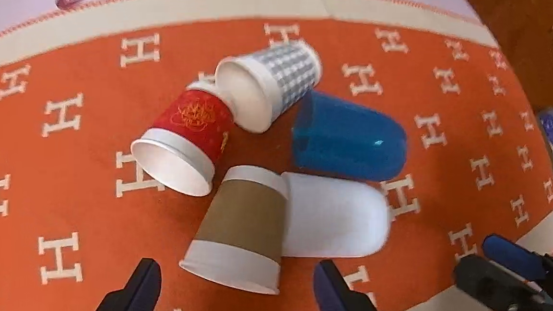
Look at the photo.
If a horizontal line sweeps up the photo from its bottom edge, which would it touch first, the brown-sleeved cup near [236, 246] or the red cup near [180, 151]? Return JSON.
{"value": "the brown-sleeved cup"}
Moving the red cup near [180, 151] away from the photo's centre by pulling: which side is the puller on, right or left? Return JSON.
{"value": "left"}
